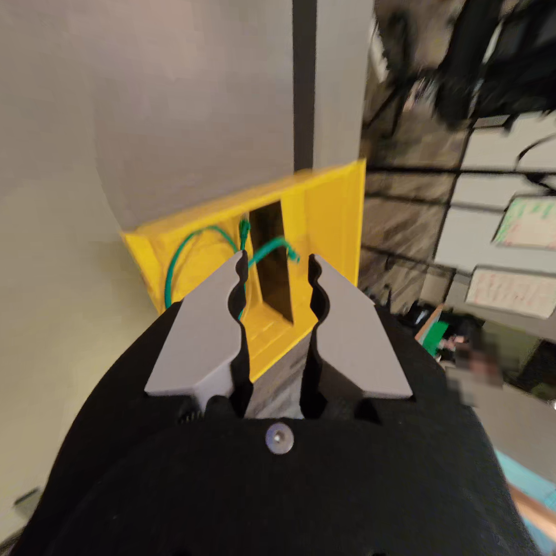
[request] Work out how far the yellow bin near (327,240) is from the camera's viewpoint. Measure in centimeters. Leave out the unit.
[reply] 41.0
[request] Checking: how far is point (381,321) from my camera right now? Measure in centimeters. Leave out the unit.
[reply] 8.6
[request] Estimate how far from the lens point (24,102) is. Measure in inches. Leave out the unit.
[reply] 6.7
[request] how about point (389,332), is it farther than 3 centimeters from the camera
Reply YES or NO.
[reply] YES
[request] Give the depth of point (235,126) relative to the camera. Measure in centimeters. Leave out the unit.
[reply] 28.3
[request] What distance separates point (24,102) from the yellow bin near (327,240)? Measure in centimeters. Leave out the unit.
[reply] 36.9
